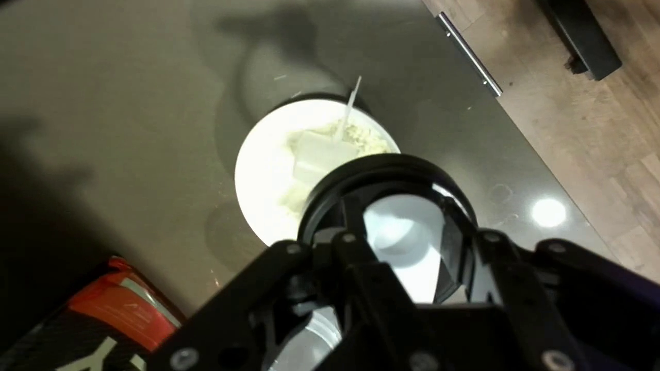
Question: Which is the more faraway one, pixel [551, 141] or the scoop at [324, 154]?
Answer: pixel [551, 141]

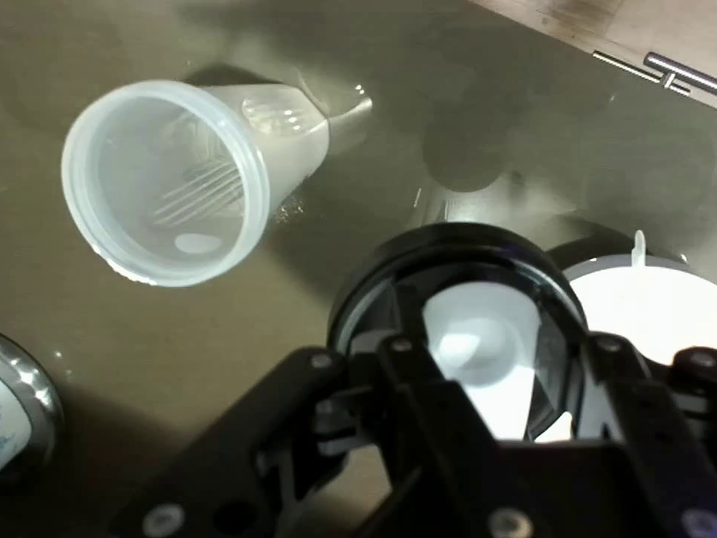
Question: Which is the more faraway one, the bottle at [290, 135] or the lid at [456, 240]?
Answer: bottle

